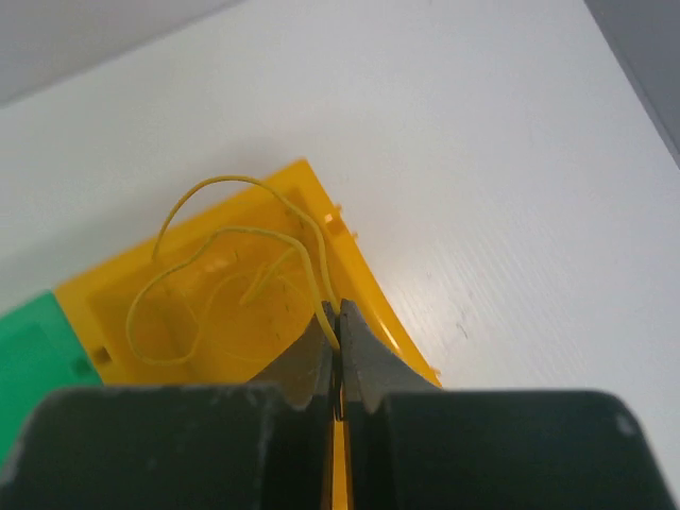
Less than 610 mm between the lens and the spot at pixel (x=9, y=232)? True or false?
True

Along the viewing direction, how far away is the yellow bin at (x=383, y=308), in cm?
About 18.5 cm from the camera.

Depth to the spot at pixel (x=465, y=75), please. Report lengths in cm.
It's 28.0 cm away.

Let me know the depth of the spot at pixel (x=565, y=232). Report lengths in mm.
279 mm.

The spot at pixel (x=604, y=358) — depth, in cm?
Around 27.5 cm.

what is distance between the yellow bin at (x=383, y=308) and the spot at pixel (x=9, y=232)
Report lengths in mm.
Looks like 228 mm.

